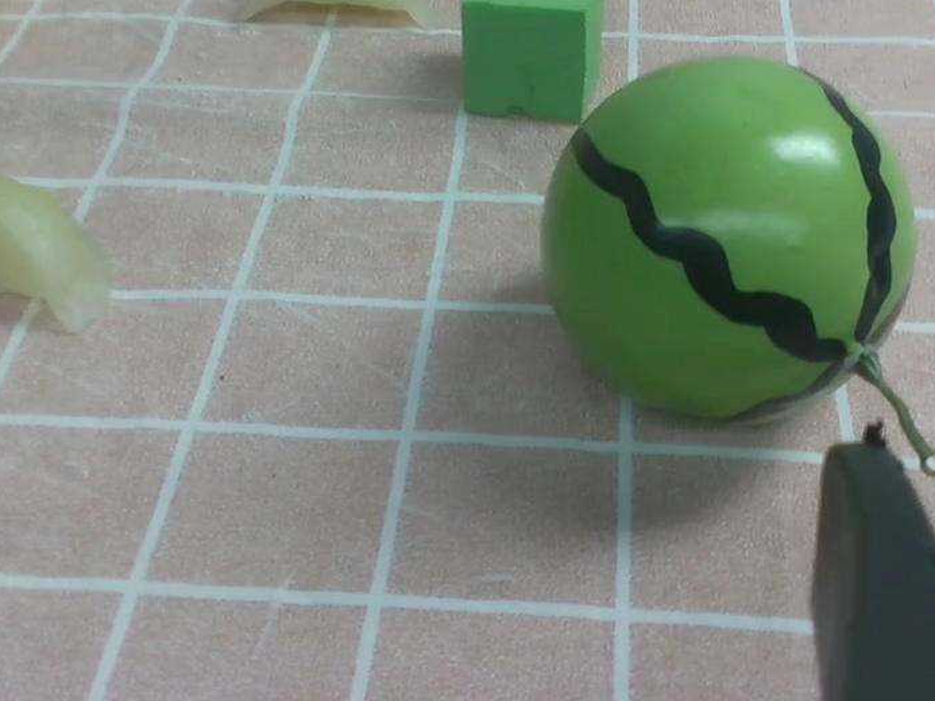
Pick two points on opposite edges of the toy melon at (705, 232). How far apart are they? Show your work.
Actual size ≈ 7.4 cm
Endpoints: (547, 196), (911, 281)
Size in pixels = √((911 - 547)² + (281 - 196)²) = 374 px
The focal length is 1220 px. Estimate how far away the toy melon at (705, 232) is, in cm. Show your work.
Distance = focal length × actual size / size in pixels = 1220 × 7.4 / 374 = 24.1 cm
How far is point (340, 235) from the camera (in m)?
0.321
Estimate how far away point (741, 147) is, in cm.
22.6
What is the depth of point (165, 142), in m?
0.352
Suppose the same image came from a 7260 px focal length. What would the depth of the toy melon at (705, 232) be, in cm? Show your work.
Distance = focal length × actual size / size in pixels = 7260 × 7.4 / 374 = 143.6 cm
